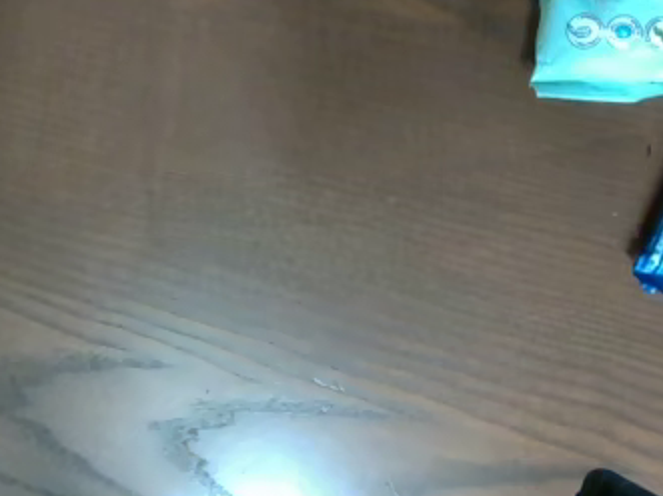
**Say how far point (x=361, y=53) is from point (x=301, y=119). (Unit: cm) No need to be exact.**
around 4 cm

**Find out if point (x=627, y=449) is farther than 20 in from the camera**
no

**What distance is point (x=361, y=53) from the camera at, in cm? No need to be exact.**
around 31 cm

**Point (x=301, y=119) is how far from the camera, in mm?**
around 306 mm

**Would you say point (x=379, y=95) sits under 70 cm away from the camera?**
yes

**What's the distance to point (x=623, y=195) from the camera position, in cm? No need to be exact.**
around 32 cm

